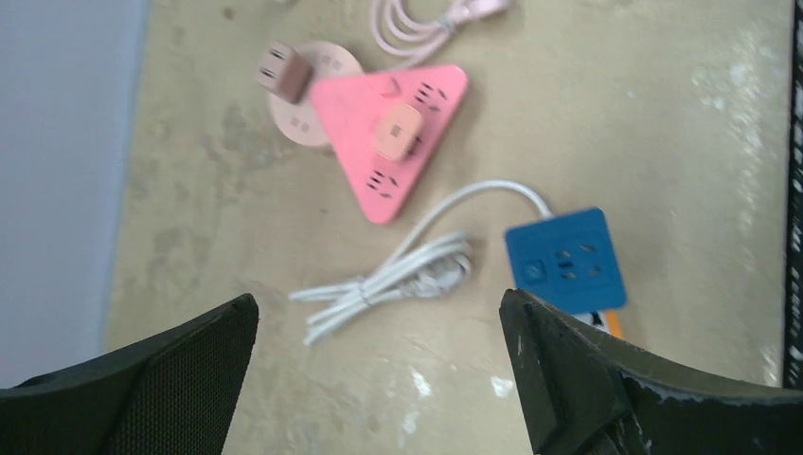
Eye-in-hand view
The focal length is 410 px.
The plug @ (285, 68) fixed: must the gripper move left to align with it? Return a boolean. True
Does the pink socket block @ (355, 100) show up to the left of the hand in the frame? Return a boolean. True
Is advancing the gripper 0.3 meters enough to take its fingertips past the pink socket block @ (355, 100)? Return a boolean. True
